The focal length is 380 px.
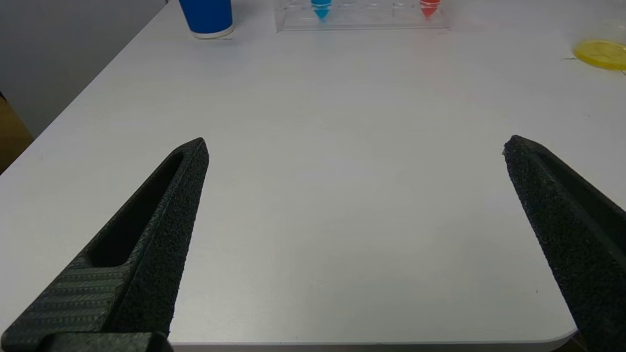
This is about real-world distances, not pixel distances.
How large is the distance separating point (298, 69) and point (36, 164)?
0.267 meters

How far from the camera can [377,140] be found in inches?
13.08

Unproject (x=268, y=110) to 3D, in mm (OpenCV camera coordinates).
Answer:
(-43, -65, 375)

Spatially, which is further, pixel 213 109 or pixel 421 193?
pixel 213 109

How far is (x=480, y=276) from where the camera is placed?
22.9cm

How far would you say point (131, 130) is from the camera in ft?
1.190

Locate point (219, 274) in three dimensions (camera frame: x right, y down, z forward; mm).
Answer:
(-58, 62, 244)

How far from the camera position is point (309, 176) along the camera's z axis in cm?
30.4

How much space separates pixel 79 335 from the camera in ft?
0.208

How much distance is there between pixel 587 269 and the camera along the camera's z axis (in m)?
0.078

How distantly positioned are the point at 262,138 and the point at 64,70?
30.06 inches

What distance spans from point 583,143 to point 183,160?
1.121 feet

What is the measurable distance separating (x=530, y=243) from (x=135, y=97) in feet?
1.282

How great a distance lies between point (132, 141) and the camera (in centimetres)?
35.0

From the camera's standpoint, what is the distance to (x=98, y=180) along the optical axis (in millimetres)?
315

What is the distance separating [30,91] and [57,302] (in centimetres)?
107.8

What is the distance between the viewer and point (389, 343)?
8.07 inches

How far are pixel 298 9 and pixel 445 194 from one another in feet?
1.194

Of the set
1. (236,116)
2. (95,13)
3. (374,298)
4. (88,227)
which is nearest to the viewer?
(374,298)

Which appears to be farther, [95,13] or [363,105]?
[95,13]

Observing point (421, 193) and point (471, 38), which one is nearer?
point (421, 193)

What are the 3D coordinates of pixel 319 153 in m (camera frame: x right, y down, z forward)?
(0.006, -0.019, 0.324)

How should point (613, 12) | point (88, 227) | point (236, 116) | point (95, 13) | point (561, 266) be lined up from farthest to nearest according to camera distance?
point (95, 13) → point (613, 12) → point (236, 116) → point (88, 227) → point (561, 266)
